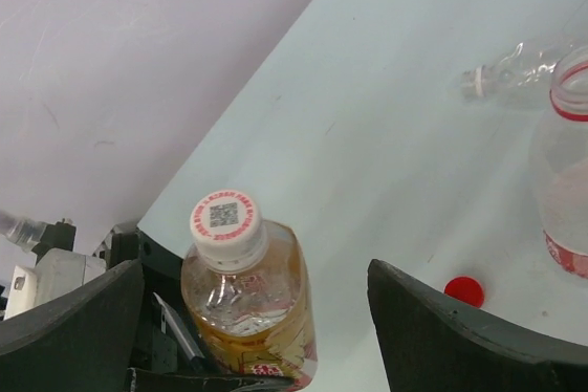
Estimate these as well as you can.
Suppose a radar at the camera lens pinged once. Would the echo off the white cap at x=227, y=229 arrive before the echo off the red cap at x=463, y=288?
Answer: Yes.
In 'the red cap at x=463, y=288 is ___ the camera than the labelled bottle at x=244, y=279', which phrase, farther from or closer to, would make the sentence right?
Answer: Farther from.
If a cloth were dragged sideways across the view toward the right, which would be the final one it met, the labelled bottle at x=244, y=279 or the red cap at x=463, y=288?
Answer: The red cap.
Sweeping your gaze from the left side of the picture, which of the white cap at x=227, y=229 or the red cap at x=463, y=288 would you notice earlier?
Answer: The white cap.
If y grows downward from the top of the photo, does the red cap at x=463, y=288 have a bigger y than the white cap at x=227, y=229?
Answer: Yes.
